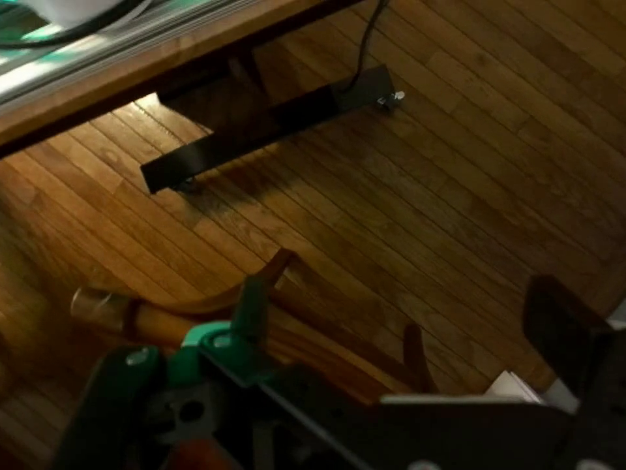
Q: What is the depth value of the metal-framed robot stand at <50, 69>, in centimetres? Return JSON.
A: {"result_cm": 45.0}
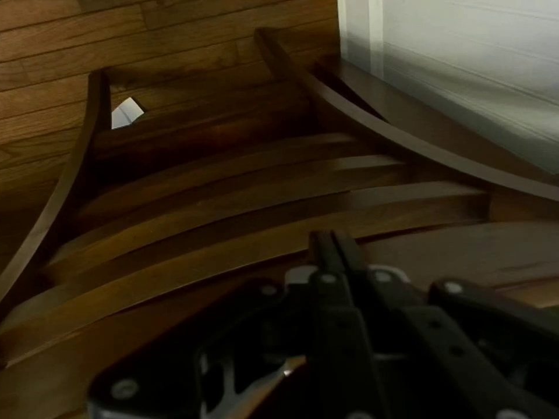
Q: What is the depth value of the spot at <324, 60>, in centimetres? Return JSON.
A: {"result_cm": 106.2}
